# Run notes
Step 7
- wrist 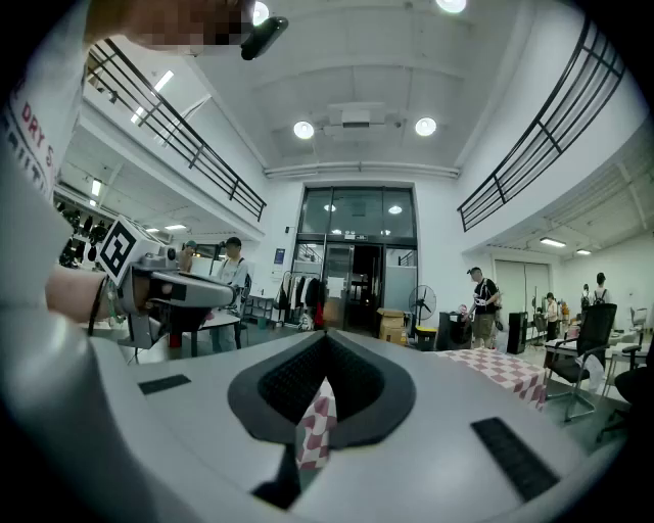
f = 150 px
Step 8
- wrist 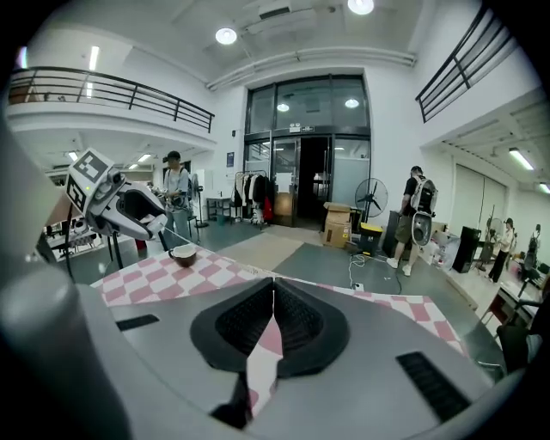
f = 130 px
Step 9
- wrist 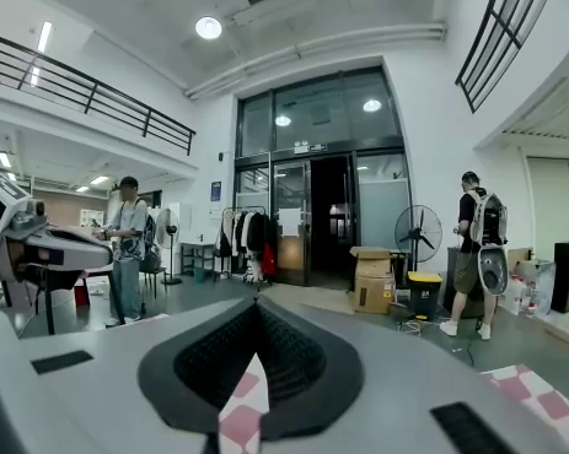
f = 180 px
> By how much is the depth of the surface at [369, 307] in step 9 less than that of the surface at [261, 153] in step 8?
1.37 metres
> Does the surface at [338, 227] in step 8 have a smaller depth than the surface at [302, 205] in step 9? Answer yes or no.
Yes
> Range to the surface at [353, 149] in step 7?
4.56 metres
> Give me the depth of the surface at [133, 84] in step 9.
2.56 metres
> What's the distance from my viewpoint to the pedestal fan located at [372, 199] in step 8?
2.25 metres
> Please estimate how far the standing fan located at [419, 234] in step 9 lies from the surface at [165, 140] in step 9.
5.28 metres
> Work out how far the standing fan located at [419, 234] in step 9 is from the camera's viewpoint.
2.38 metres
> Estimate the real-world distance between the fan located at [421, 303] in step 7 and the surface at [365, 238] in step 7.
2.25 metres
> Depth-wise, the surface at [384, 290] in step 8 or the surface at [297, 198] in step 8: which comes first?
The surface at [384, 290] in step 8
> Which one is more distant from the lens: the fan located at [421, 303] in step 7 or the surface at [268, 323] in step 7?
The surface at [268, 323] in step 7
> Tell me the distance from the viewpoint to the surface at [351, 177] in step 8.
2.91 metres
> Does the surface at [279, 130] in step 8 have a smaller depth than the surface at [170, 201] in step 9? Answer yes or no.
Yes
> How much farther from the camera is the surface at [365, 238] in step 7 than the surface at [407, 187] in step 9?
1.30 metres
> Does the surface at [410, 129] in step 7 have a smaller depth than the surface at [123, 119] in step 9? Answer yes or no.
No
